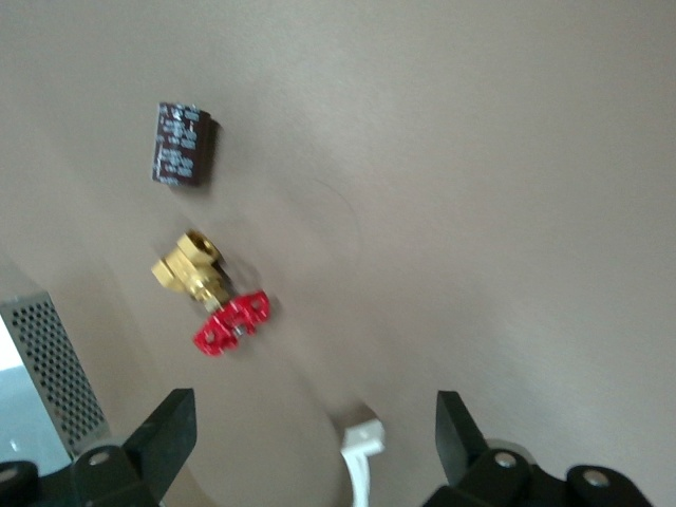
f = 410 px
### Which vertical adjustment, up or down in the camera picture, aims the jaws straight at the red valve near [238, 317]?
up

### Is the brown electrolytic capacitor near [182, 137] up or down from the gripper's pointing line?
up

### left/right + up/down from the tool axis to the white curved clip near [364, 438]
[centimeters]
3 cm right, 6 cm down

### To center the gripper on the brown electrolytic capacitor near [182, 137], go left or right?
left

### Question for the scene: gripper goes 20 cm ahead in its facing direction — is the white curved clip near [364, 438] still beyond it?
nope

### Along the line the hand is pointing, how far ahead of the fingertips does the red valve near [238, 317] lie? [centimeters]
about 7 cm

